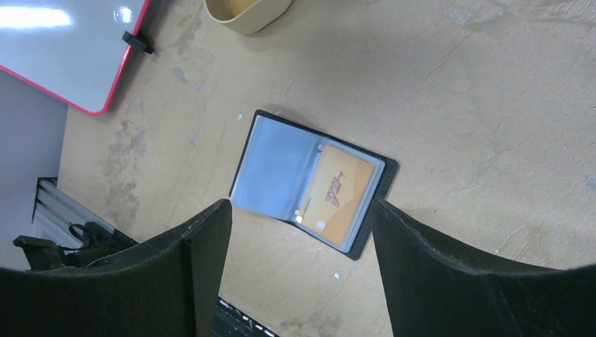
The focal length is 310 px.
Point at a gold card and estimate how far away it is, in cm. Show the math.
Pixel: (342, 172)
Endpoints: (318, 233), (350, 154)
Apparent span = sqrt((350 - 318)^2 + (233 - 154)^2) = 85 px
Real span ≈ 8.4 cm
Distance = focal length * real span / apparent span = 310 * 8.4 / 85 = 30.6 cm
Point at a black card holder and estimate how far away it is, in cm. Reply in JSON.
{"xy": [391, 166], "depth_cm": 28.0}
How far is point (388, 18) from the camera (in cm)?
28.3
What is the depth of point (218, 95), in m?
0.383
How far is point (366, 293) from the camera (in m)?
0.295
